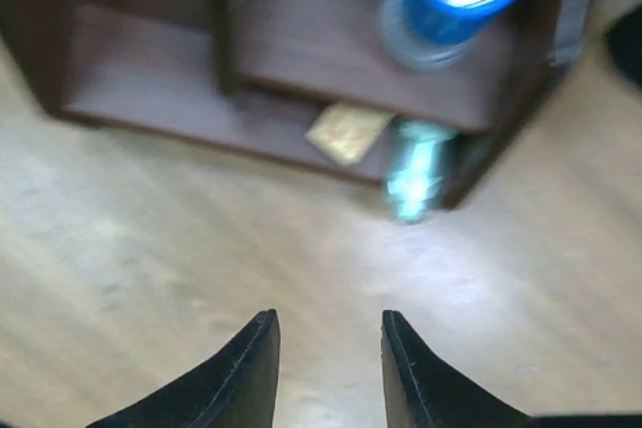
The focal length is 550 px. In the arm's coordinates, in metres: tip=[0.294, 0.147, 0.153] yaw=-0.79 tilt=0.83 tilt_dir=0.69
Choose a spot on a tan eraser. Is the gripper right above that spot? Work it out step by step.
Tan eraser: at (350, 132)
Going straight down, the gripper lands at: (313, 277)
Error right in the image ≈ 0.015 m
Error up in the image ≈ 0.065 m
Image right, in the arm's axes = (cos(yaw), sin(yaw)) = (cos(-0.79), sin(-0.79)) = (0.704, -0.710)
Image up, in the arm's axes = (-sin(yaw), cos(yaw)) = (0.710, 0.704)
Move = error right * image right + error up * image up = 0.015 * (0.704, -0.710) + 0.065 * (0.710, 0.704) = (0.057, 0.035) m
Goal = tip + move = (0.294, 0.147) + (0.057, 0.035) = (0.351, 0.182) m
Distance to move = sqrt(0.057^2 + 0.035^2) = 0.067 m
Lined up (within 0.02 m)? 0.067 >= 0.02, so no
